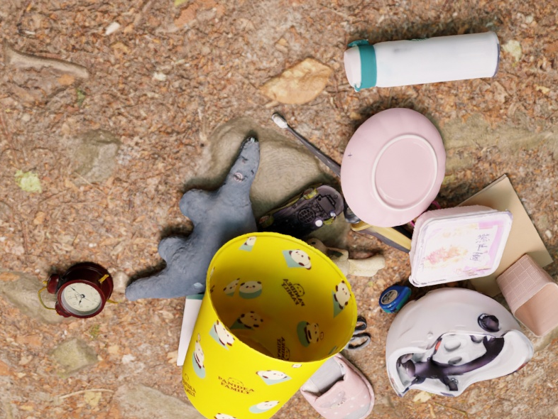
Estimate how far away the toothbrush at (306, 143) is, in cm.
103.9
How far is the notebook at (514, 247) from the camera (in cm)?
117.2
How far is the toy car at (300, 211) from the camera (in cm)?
107.3
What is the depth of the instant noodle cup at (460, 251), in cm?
109.7
